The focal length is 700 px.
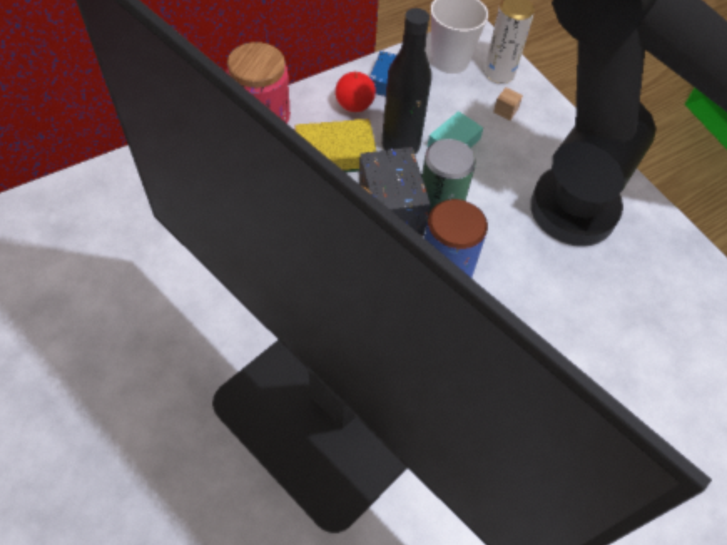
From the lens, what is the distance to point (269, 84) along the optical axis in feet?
3.149

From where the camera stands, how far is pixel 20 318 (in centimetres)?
87.0

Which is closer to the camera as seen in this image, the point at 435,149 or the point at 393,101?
the point at 435,149

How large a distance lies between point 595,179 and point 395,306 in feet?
1.622

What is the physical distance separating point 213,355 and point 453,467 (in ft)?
1.275

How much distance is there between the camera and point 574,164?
855 mm

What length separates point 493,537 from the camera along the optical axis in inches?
23.65

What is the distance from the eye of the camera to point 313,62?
5.163 ft

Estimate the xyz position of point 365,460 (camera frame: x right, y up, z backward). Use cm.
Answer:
(0.2, -21.1, -78.4)

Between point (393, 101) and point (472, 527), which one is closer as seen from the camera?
point (472, 527)

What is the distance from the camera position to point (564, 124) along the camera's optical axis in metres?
1.082

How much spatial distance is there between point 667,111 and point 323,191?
1.894m

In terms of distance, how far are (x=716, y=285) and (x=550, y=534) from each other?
23.13 inches

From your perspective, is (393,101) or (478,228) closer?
(478,228)

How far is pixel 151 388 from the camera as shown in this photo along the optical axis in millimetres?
830

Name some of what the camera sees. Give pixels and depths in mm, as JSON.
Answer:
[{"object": "sponge", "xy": [340, 141], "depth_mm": 997}, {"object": "can", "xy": [508, 39], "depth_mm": 1044}, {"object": "bottle", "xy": [408, 86], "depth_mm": 910}]

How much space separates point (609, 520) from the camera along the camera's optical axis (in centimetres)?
41.7

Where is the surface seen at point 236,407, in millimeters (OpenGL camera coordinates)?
(-145, -154, -811)
